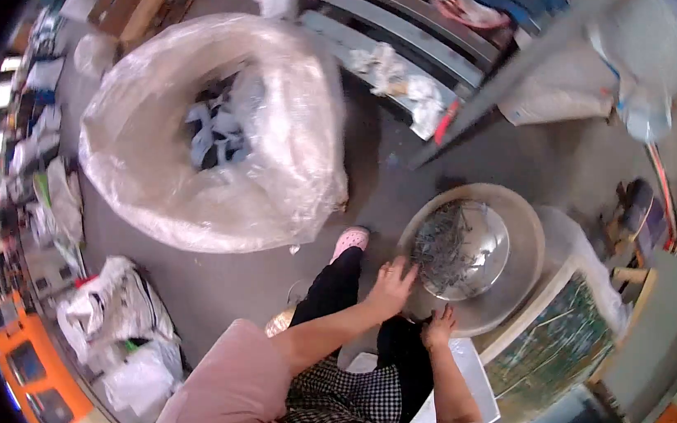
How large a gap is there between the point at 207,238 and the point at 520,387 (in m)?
1.343

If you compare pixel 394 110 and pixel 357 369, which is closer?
pixel 394 110

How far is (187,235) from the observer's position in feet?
1.732

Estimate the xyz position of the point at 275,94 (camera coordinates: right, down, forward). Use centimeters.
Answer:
(-13.6, -24.7, 48.6)

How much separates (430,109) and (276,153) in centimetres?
37.0

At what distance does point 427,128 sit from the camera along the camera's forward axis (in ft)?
1.742

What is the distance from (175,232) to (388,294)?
0.506 m

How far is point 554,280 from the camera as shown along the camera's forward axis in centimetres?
59.5

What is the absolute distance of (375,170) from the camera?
902 millimetres

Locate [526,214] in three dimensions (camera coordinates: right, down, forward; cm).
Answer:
(63.5, 1.0, 68.5)

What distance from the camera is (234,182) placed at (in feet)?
2.087

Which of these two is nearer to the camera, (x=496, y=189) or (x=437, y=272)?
(x=496, y=189)

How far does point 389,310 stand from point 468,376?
1.667ft

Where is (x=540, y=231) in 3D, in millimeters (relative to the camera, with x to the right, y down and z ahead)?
(684, 67, 658)

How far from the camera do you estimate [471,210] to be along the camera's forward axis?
83.8 centimetres

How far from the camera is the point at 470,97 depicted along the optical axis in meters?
0.508

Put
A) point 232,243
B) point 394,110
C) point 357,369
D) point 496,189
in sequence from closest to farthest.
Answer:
point 232,243 < point 496,189 < point 394,110 < point 357,369

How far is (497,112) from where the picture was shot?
77.0cm

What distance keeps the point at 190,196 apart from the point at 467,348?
104.1 centimetres

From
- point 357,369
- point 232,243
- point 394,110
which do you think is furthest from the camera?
point 357,369

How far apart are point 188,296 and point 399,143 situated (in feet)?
4.325

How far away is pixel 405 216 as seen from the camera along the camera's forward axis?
0.900 m
